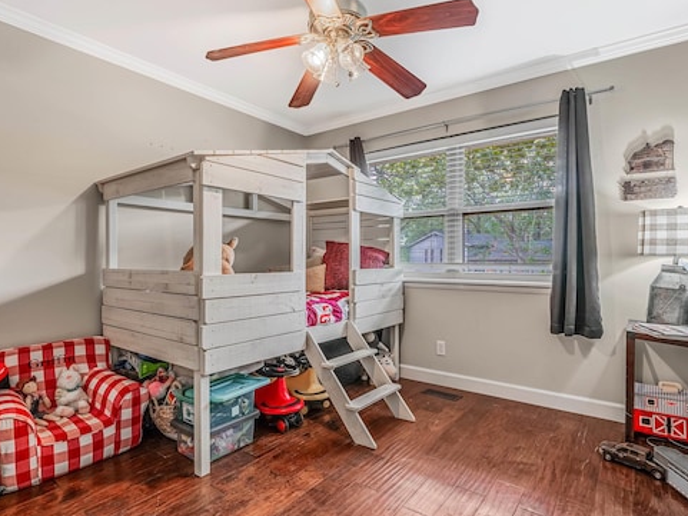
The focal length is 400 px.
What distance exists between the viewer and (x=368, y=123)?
399cm

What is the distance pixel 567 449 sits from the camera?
2436 mm

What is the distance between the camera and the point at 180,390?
220cm

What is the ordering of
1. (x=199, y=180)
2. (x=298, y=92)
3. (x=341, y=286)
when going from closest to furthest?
(x=199, y=180)
(x=298, y=92)
(x=341, y=286)

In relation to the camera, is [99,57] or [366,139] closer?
[99,57]

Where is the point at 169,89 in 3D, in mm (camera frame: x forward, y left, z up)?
(3017, 1384, 1328)

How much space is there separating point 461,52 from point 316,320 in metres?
2.09

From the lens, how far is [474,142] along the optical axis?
135 inches

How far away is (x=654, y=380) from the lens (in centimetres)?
275

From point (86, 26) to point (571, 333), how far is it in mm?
3703

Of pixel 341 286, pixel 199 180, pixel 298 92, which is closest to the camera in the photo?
pixel 199 180

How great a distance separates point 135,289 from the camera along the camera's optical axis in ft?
7.61

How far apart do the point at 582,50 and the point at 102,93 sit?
3302 millimetres

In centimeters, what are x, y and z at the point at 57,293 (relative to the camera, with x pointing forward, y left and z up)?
(239, 185, -23)

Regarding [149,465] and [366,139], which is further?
[366,139]

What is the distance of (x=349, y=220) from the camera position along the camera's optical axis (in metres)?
3.00

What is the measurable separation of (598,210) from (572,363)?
1080 mm

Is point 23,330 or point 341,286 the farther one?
point 341,286

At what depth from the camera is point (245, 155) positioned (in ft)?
6.99

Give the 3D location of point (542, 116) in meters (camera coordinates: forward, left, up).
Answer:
(3.13, -1.45, 1.05)

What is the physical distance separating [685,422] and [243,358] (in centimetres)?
248

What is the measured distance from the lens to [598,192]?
2.92 metres

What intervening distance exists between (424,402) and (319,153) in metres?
2.01
